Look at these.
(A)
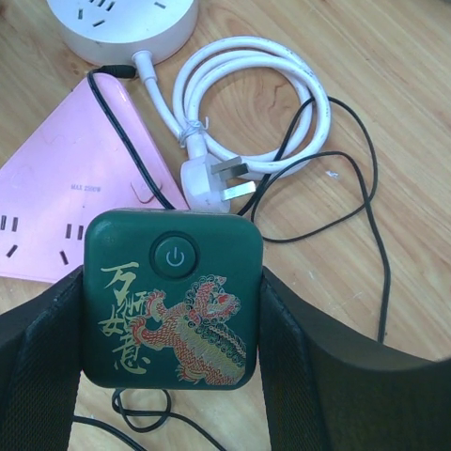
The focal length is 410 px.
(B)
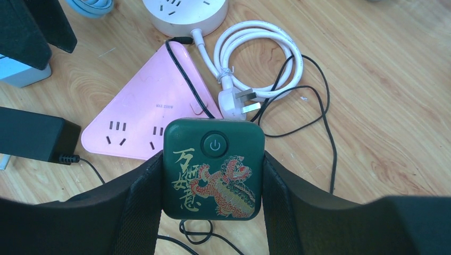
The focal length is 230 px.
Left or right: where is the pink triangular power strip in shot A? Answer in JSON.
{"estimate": "left"}
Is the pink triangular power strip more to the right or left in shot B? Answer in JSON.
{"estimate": "left"}
